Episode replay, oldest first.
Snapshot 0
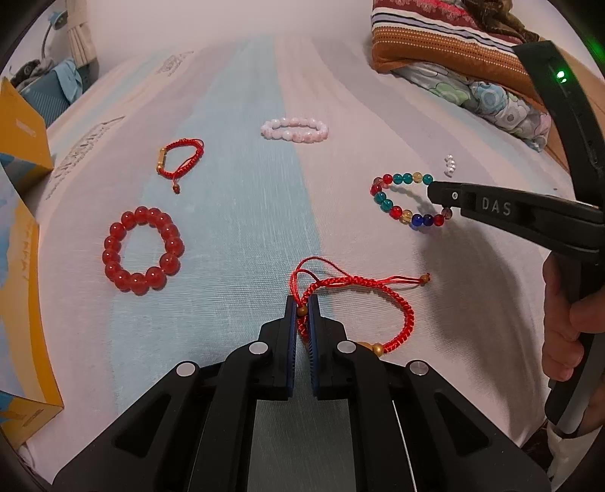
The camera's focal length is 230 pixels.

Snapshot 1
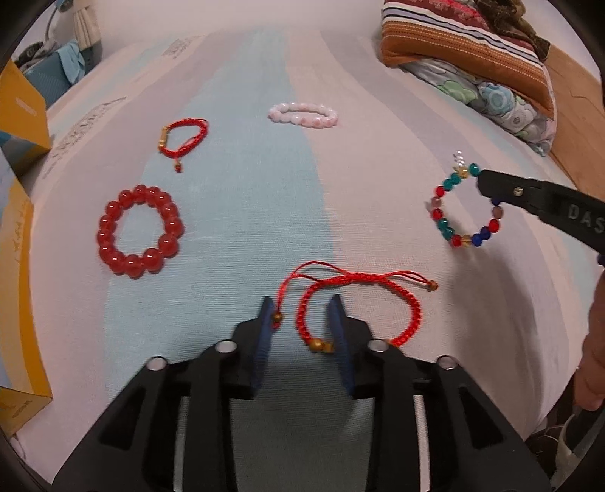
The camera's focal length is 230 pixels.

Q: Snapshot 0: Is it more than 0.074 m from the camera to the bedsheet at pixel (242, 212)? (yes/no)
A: Yes
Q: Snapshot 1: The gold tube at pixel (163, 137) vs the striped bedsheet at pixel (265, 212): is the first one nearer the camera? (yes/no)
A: No
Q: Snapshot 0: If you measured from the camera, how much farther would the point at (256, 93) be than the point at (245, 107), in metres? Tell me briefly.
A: Around 0.046 m, I think.
